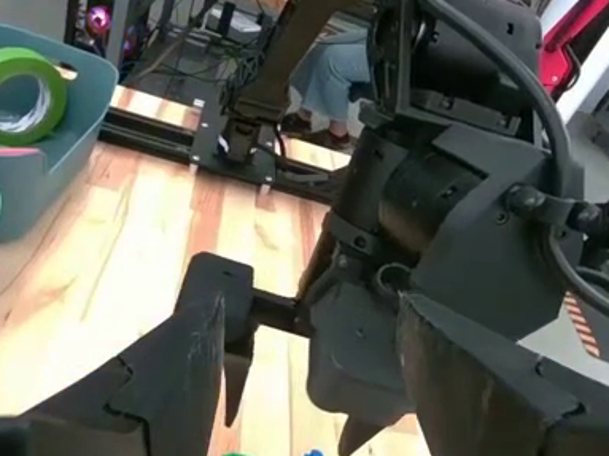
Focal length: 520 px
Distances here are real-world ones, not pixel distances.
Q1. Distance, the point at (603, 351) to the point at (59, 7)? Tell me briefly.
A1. roughly 347.5 cm

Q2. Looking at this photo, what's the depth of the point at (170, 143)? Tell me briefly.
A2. Depth: 73.5 cm.

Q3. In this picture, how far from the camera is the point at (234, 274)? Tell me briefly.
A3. I'd say 29.9 cm.

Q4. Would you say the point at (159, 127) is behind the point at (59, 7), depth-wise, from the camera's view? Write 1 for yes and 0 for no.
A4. 0

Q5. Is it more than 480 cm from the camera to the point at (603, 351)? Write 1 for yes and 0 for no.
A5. 0

